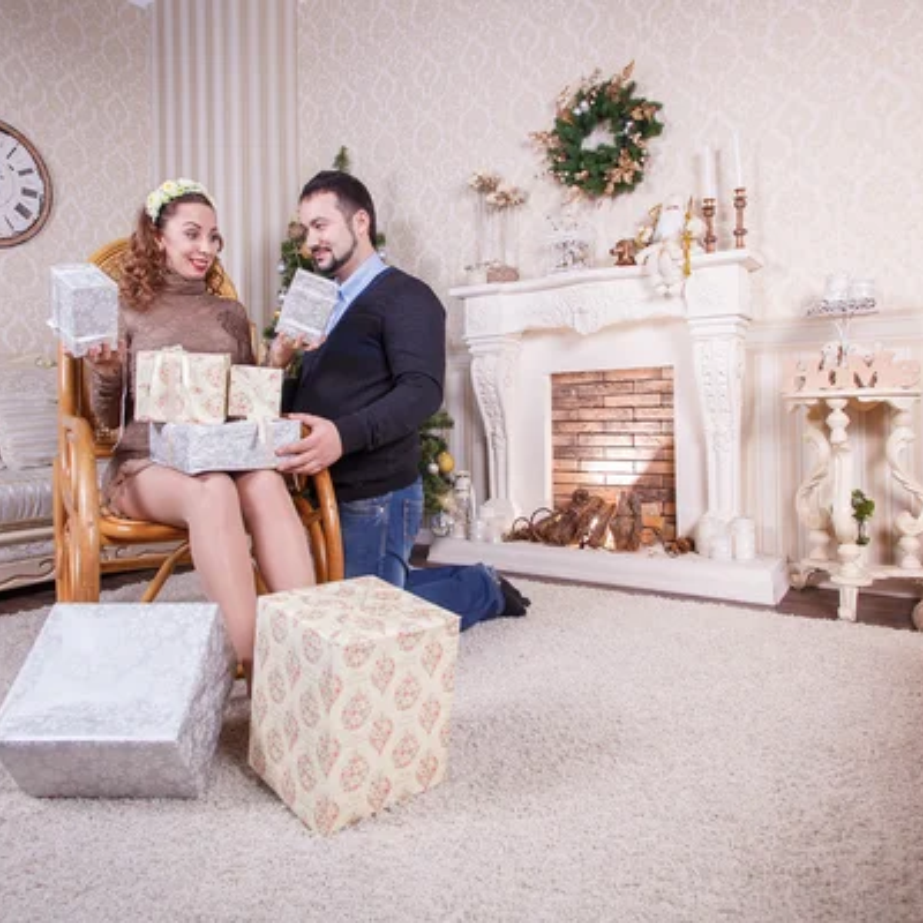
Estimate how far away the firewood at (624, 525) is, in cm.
305.3
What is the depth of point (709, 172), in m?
2.816
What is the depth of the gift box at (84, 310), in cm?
144.5
